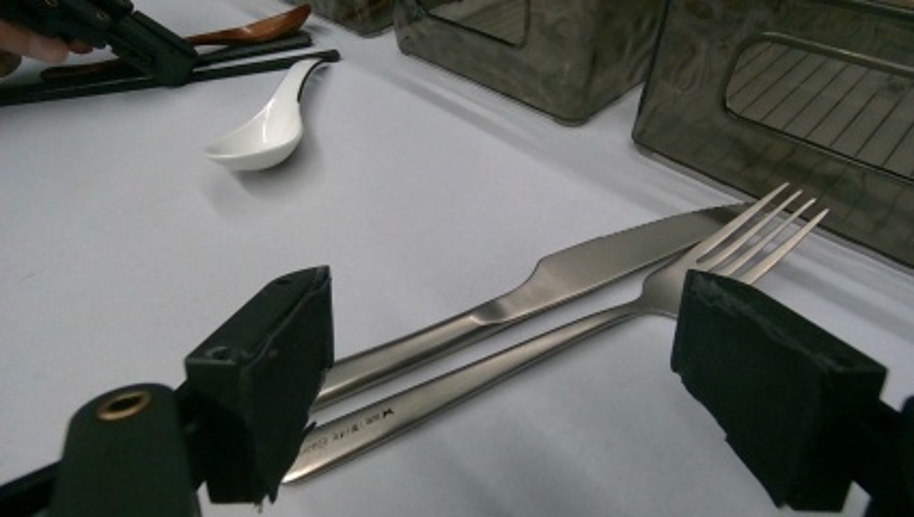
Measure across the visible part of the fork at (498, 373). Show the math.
True size ≈ 20.1 cm
Edges: (290, 482), (799, 217)
Size in the image = √((799 − 290)² + (482 − 217)²) = 574 px
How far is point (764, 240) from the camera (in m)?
0.17
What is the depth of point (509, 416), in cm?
14.0
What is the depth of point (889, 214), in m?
0.16
